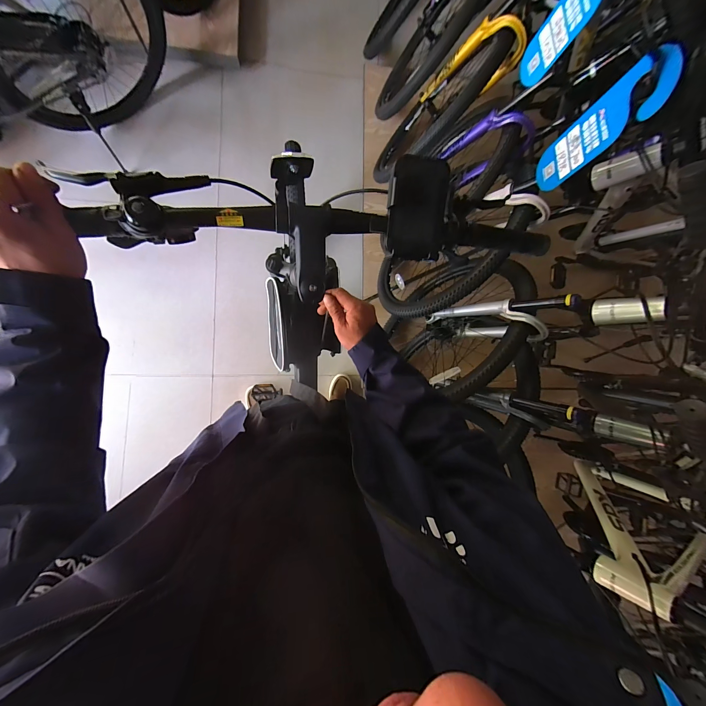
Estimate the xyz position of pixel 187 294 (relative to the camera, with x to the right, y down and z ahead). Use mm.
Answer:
(-763, -268, 1384)

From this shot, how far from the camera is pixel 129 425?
133.0 centimetres

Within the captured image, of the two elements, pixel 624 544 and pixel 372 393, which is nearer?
pixel 372 393

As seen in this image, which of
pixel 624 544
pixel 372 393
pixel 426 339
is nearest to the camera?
pixel 372 393

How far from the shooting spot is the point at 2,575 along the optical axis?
0.715 feet

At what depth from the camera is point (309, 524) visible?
276mm

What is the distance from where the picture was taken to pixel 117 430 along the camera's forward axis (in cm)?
131.0

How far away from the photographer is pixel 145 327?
1.358 m

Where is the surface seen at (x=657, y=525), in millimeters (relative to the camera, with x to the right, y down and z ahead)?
(1237, 701, 1217)

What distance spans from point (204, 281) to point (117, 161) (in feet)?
1.828

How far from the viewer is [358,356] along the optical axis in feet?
1.681

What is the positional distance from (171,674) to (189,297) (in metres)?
1.452

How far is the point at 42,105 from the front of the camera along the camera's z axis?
1038mm

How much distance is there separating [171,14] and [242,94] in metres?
0.308

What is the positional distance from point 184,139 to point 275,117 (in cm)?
41.8

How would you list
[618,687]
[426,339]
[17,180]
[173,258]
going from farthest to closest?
[173,258], [426,339], [17,180], [618,687]

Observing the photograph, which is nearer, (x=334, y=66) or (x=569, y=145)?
(x=569, y=145)

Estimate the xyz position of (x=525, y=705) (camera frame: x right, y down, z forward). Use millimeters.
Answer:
(91, 185, 158)

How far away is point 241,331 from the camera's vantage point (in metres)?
1.405

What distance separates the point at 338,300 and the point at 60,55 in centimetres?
126.1

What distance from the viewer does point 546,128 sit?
0.858 meters

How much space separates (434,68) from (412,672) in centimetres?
144.8

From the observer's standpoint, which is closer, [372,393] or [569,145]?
[372,393]
